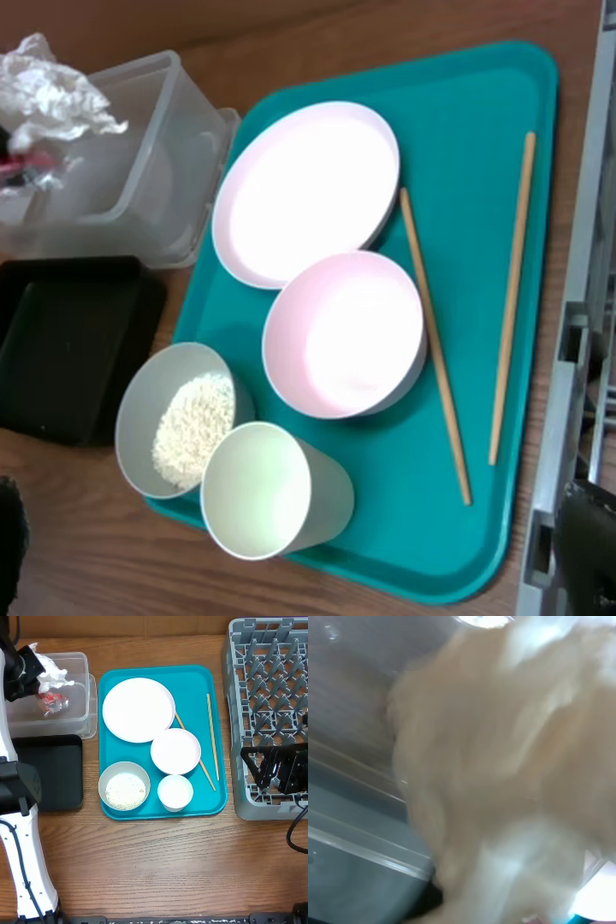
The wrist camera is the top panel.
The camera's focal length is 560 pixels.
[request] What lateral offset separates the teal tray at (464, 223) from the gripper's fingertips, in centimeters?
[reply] 12.9 centimeters right, more or less.
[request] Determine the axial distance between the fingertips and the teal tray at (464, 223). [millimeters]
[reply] Roughly 329 millimeters.
